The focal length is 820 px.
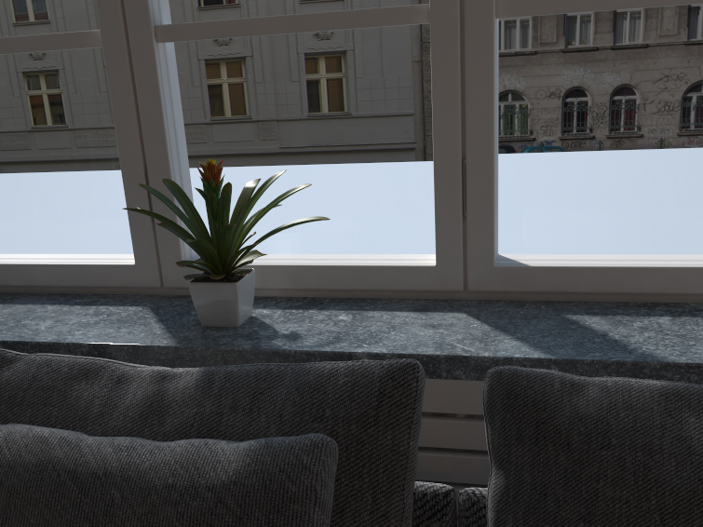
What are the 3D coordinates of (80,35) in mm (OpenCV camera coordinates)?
(-573, -479, 1775)

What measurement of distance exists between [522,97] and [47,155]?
1326 inches

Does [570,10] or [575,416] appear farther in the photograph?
[570,10]

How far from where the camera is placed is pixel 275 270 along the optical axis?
1.80m

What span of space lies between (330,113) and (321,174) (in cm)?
451

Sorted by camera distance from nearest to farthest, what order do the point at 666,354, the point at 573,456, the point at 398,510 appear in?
1. the point at 573,456
2. the point at 398,510
3. the point at 666,354

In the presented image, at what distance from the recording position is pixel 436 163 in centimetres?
166

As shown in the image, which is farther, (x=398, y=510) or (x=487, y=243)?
(x=487, y=243)

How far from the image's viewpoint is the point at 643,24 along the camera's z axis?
167 feet

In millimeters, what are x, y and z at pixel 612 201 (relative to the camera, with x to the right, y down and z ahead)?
(14361, -3366, 46170)

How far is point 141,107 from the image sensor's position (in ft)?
5.81

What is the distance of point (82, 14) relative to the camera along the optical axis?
5821 centimetres

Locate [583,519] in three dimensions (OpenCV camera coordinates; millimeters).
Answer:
(302, 332, 1054)

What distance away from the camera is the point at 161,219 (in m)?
1.53

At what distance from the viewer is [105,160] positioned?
6008cm

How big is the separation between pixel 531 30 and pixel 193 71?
22.9m

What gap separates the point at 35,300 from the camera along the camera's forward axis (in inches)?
75.0

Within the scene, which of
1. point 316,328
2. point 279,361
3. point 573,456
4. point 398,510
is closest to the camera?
point 573,456

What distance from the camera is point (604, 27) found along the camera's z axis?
5194cm

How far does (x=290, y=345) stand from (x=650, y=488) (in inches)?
27.4

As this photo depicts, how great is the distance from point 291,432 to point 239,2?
194 feet

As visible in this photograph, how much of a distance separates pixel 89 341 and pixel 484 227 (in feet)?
2.67

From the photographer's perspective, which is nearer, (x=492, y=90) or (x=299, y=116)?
(x=492, y=90)
